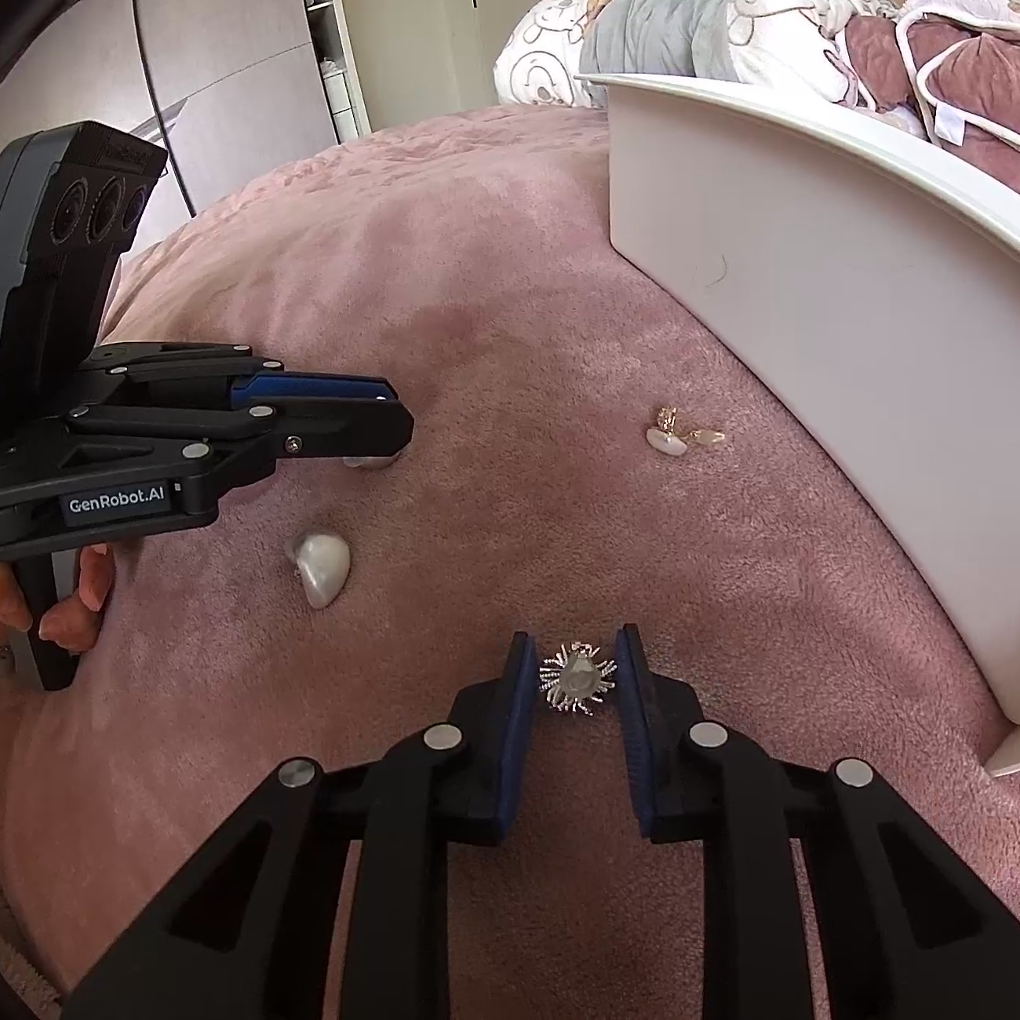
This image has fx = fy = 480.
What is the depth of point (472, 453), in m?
0.151
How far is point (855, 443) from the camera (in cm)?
12.9
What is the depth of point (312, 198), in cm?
47.8
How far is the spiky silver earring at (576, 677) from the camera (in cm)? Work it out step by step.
Physical size ~ 1.7 cm
Edge pixels: (573, 712), (580, 641)
Apparent size = sqrt((580 - 573)**2 + (712 - 641)**2) = 71 px
Depth = focal length * physical size / apparent size = 480 * 1.7 / 71 = 11.5 cm
